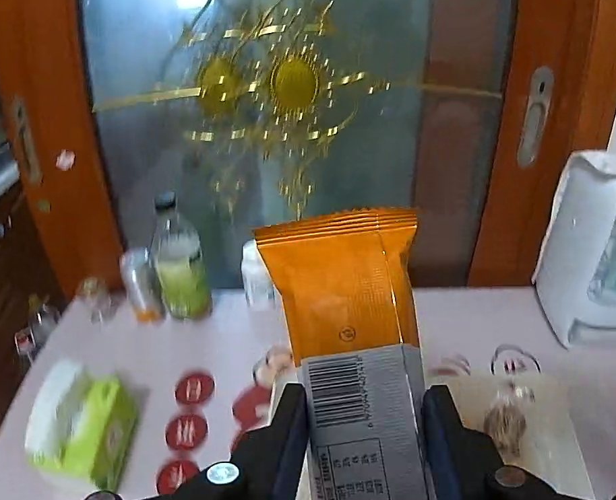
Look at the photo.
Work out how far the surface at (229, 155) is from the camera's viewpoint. Depth: 60.1 centimeters.
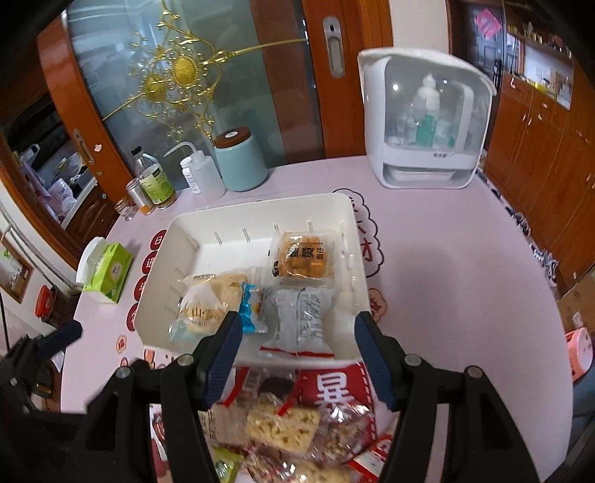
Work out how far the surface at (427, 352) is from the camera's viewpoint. Depth: 25.6 centimeters.
